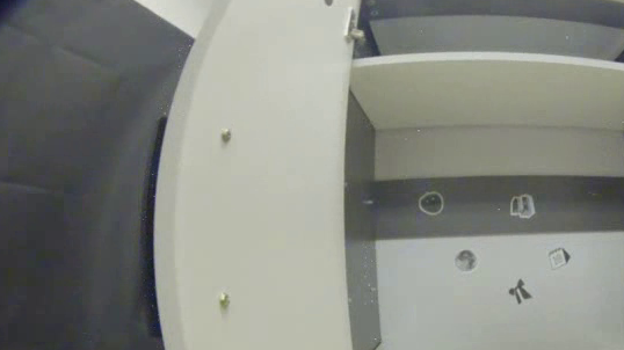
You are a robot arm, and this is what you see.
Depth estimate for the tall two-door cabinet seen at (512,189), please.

Along the camera's viewing axis, the tall two-door cabinet seen at (512,189) is 60.8cm out.

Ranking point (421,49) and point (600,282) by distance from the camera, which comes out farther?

Of point (421,49) and point (600,282), the more remote from the camera is point (421,49).

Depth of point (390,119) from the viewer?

The camera sees point (390,119) at a depth of 67.3cm.

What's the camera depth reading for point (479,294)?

The range from the camera to point (479,294) is 57.0cm.

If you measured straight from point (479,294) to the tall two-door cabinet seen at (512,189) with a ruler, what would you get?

distance from point (479,294) to the tall two-door cabinet seen at (512,189) is roughly 23.3cm

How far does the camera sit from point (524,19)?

Looking through the camera, point (524,19) is about 53.7cm away.

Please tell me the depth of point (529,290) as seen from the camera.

Seen from the camera, point (529,290) lies at a depth of 54.3cm.

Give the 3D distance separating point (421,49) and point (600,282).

The real-world distance between point (421,49) and point (600,282) is approximately 63.6cm.

